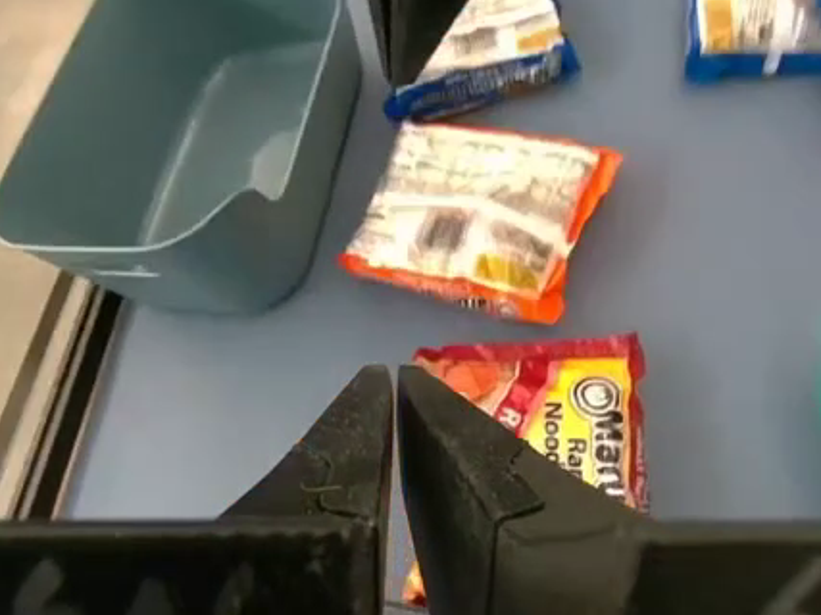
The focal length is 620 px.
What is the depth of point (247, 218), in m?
0.331
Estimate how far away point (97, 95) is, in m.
0.456
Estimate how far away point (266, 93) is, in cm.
51.1
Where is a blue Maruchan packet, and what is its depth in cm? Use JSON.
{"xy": [760, 37], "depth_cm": 34.4}
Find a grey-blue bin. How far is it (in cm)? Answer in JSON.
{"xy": [166, 187], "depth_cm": 50.4}
